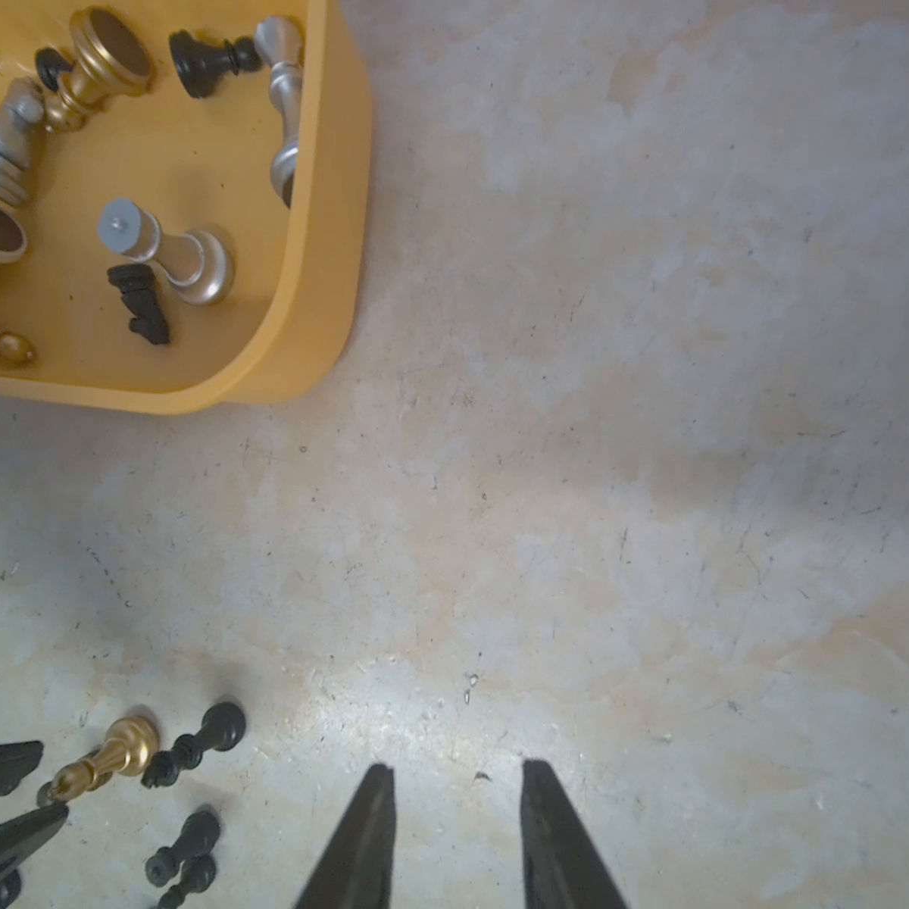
the black pawn at pixel 204,61 relative to the jaws, all three axes please
[inches] Reply in plain English. 4.2 inches to the left, 5.4 inches up and 7.7 inches forward to get there.
